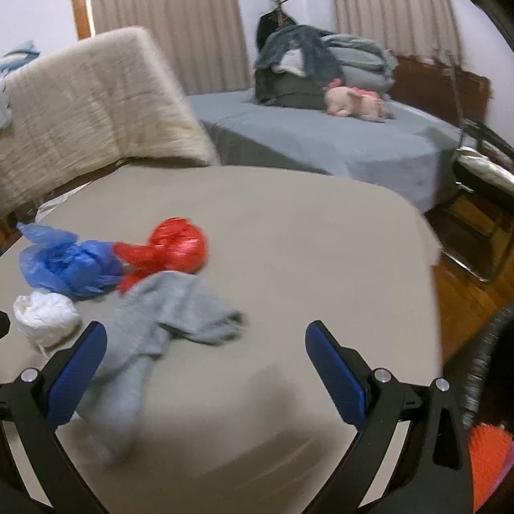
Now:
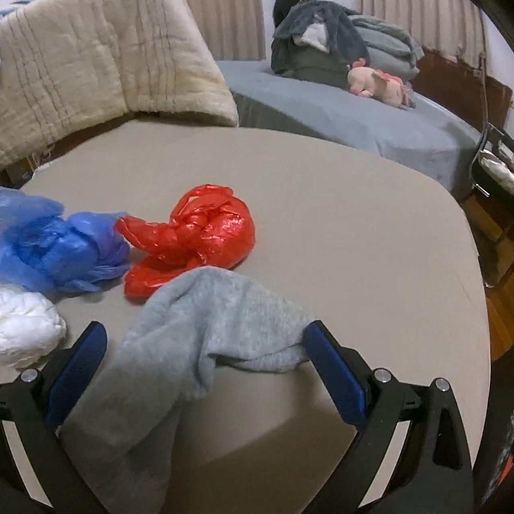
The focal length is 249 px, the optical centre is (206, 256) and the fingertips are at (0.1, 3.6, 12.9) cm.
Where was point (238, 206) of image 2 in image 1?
[193, 231]
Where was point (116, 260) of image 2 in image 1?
[114, 271]
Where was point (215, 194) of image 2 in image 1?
[177, 224]
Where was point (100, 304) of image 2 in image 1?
[103, 303]
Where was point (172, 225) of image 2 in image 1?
[149, 246]
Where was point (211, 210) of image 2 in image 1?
[173, 234]
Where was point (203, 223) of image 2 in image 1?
[167, 244]
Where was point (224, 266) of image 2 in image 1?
[181, 270]
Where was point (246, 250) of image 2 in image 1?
[199, 260]
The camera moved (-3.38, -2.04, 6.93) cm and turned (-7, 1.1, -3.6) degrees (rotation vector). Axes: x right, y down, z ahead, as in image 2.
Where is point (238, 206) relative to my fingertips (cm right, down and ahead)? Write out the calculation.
Same point in image 1: (193, 231)
Lens distortion: small
With the camera's turn undone = (193, 231) rotated by (7, -1.1, 3.6) degrees = (190, 199)
Parallax in x = 190 − 238 = -48 px
Pixels from centre = 190 − 206 = -16 px
Depth = (focal length × move right − pixels from centre × move ahead) / parallax = (249 × (-3.38) − (-16) × 6.93) / (-48) = (-841.62 − (-110.88)) / (-48) = -730.74 / (-48) = 15.2 cm
Right of the camera ≈ 2.0 cm
Down from the camera ≈ -3.2 cm
From the fingertips = (right, down, depth) − fingertips = (2.0, -3.2, 15.2) − (0.1, 3.6, 12.9) = (1.9, -6.8, 2.3) cm
Between the fingers? no
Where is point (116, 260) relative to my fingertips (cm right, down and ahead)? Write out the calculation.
Same point in image 1: (114, 271)
Lens distortion: small
With the camera's turn undone = (114, 271) rotated by (7, -1.1, 3.6) degrees = (109, 235)
Parallax in y = 235 − 260 = -25 px
Pixels from centre = 235 − 256 = -21 px
Depth = (focal length × move down − pixels from centre × move ahead) / parallax = (249 × (-2.04) − (-21) × 6.93) / (-25) = (-507.96 − (-145.53)) / (-25) = -362.43 / (-25) = 14.5 cm
Right of the camera ≈ -5.6 cm
Down from the camera ≈ 0.2 cm
From the fingertips = (right, down, depth) − fingertips = (-5.6, 0.2, 14.5) − (0.1, 3.6, 12.9) = (-5.7, -3.4, 1.6) cm
Between the fingers? no
